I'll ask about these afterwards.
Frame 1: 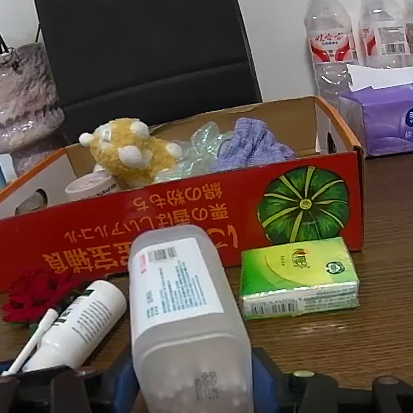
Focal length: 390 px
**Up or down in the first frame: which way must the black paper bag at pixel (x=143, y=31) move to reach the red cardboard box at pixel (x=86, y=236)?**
down

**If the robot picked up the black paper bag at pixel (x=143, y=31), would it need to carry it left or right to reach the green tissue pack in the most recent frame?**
right

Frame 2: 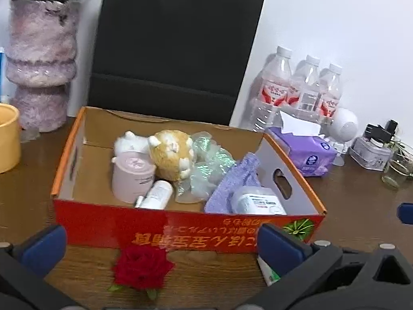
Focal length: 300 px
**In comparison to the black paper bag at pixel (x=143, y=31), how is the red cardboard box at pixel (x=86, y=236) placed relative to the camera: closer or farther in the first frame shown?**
closer

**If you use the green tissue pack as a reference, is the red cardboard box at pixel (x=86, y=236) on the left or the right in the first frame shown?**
left

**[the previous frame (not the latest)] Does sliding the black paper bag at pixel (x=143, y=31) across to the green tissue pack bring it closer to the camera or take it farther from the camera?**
closer

